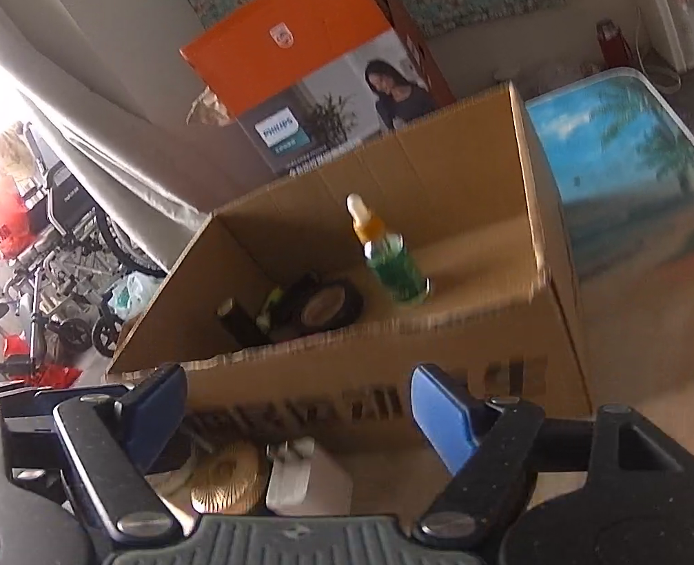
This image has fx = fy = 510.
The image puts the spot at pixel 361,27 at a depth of 1045 mm.
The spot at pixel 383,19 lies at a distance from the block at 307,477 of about 1018 mm.
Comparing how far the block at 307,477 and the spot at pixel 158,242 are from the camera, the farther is the spot at pixel 158,242.
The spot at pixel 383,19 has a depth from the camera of 1031 mm.
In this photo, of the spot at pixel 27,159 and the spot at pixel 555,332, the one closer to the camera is the spot at pixel 555,332.
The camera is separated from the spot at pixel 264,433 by 322 mm.
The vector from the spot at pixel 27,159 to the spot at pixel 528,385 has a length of 2770 mm.
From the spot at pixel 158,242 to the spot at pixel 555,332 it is 1595 mm.
